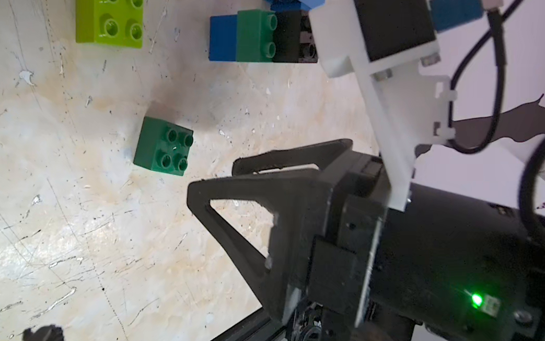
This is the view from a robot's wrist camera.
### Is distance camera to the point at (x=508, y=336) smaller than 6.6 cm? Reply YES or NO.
NO

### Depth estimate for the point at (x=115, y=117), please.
20.3 cm

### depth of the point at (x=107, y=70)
19.2 cm

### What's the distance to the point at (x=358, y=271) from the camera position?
14.9 cm

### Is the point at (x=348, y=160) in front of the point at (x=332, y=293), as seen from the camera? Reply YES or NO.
NO

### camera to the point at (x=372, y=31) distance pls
15.5 cm

